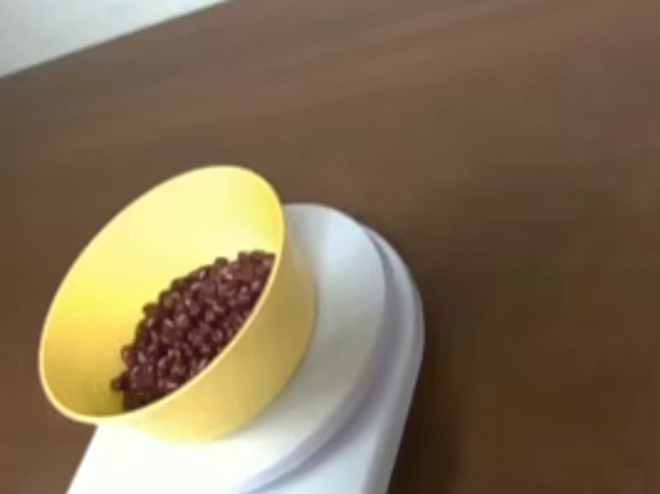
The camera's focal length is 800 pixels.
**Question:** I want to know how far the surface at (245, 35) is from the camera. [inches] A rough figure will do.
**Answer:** 23 inches or so.

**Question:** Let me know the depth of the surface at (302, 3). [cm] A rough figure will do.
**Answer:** Somewhere near 58 centimeters.

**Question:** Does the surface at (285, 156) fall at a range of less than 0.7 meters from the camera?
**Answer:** Yep.

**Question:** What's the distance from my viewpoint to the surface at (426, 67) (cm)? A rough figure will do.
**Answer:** Roughly 46 centimeters from the viewpoint.

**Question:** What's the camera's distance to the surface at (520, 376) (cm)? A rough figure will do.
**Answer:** Depth: 31 centimeters.

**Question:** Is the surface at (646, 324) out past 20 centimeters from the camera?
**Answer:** Yep.

